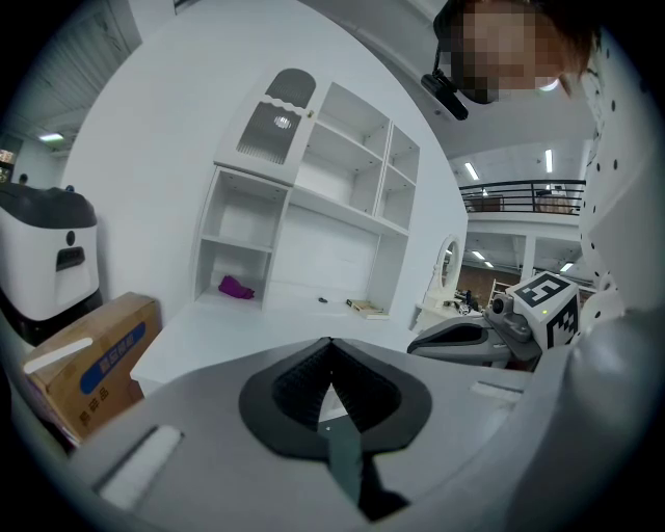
distance from the surface at (400, 193) to the surface at (421, 141) is roughly 87 centimeters
distance from the surface at (363, 284) to the surface at (415, 221) is roughly 73 centimeters
distance from the surface at (259, 314) to the surface at (274, 206) is roughly 53 centimeters
